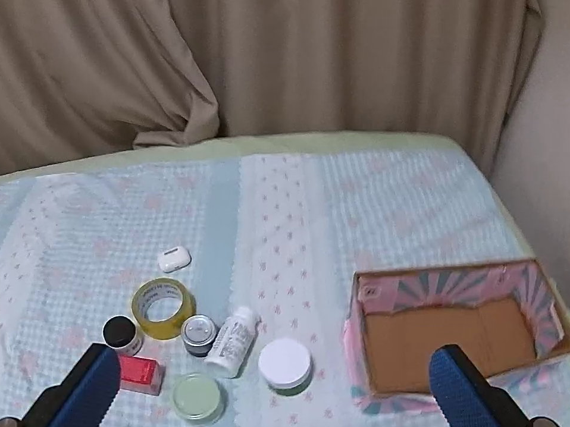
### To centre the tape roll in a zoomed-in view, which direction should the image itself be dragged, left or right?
Right

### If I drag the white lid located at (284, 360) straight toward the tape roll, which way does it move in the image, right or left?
Left

